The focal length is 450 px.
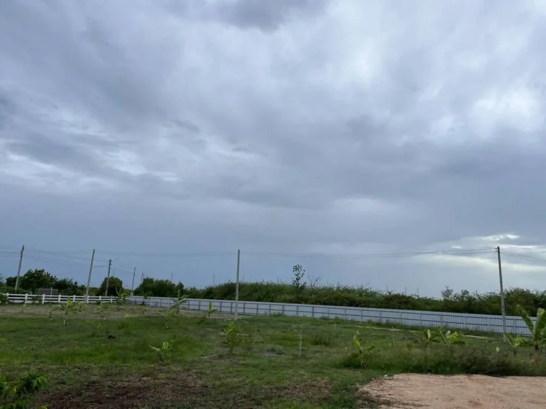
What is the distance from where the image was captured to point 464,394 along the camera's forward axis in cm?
884

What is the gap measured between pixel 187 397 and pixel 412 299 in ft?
133

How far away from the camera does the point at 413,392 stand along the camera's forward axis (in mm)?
9000

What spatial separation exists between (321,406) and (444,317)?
2591 centimetres

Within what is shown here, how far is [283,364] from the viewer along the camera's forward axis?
1257 cm

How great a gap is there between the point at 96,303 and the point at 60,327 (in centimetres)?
2469

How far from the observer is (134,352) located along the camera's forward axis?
44.4 ft

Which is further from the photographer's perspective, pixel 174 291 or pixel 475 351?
pixel 174 291

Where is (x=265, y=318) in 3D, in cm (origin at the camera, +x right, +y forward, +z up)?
(-55, 3425, -870)

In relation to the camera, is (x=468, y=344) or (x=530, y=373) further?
(x=468, y=344)

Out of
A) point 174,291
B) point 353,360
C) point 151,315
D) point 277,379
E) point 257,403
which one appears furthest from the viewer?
point 174,291

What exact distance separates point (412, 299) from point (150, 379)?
39564 mm

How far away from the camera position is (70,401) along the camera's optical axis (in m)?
7.96

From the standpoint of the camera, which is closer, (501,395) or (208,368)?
(501,395)

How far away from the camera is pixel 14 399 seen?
15.1 ft

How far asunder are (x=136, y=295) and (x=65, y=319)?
115ft

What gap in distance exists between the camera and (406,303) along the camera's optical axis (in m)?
44.7

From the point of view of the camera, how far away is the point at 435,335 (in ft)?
52.8

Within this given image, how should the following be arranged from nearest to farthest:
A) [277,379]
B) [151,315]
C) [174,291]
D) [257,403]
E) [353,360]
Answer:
[257,403], [277,379], [353,360], [151,315], [174,291]

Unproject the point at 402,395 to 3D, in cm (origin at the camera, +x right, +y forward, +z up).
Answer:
(253, 875, -374)

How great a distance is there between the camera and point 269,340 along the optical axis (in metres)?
18.7

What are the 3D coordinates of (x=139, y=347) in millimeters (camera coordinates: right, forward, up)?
(-4197, 14086, -4499)

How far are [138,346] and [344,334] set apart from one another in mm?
11895
